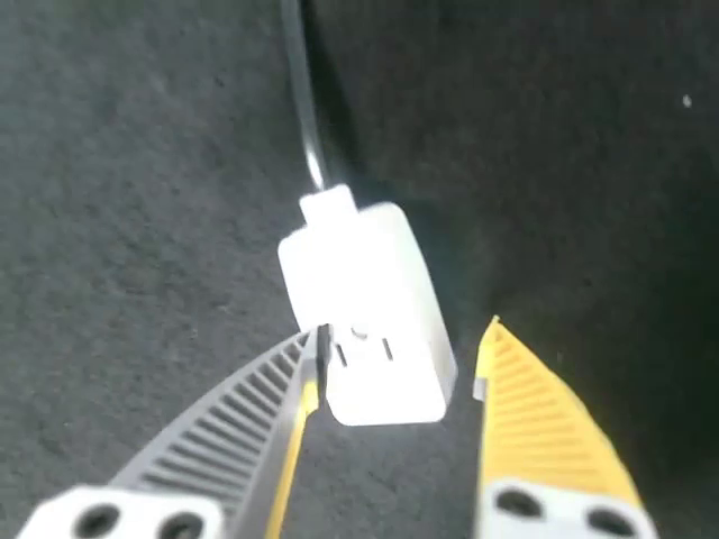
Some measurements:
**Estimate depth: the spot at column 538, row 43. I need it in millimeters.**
~113mm

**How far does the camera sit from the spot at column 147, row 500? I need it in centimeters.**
~7.4cm

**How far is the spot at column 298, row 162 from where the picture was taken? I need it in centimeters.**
~12.4cm

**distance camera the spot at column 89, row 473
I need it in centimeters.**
~16.1cm

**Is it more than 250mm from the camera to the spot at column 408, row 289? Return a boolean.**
false

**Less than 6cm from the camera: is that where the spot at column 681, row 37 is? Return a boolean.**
false

